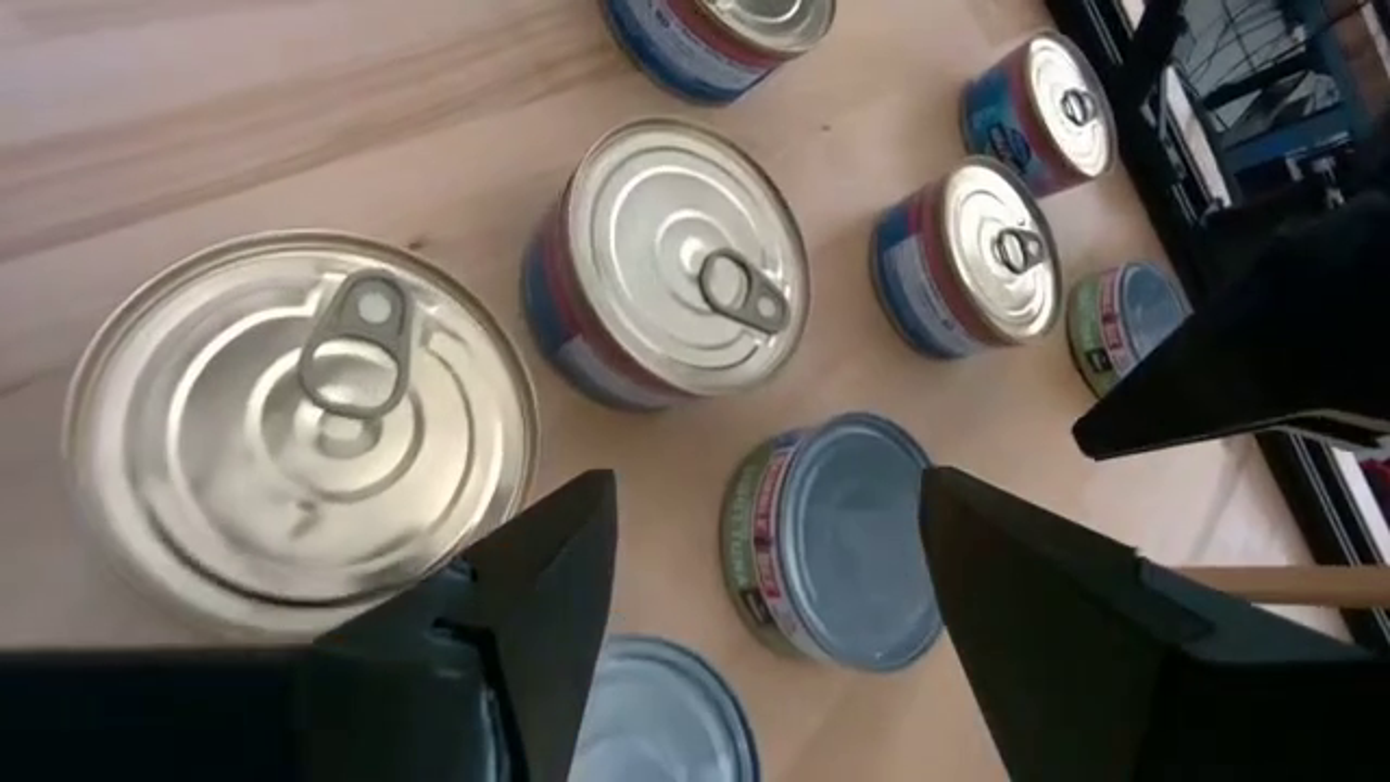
1. If a tool must reach the silver-lidded can at pixel (652, 240) from the side facing the gold pull-tab can at pixel (302, 431), is that left or right, from the camera's view?
left
2. After rotating the frame by 180°, which direction from the silver-lidded can at pixel (652, 240), right or left, would you look to find the gold pull-tab can at pixel (302, 431)?
right
